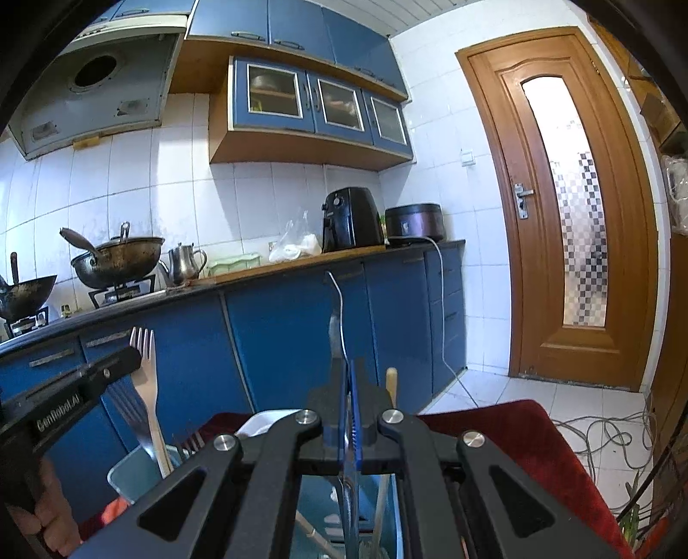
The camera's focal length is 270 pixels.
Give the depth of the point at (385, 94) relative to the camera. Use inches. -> about 48.0 in
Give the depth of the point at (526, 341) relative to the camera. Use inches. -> about 46.2 in
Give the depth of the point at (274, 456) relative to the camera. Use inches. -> about 2.4 in
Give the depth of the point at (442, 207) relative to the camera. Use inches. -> about 54.7 in
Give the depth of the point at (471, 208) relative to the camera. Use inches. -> about 49.6 in
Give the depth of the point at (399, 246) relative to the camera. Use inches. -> about 41.9 in
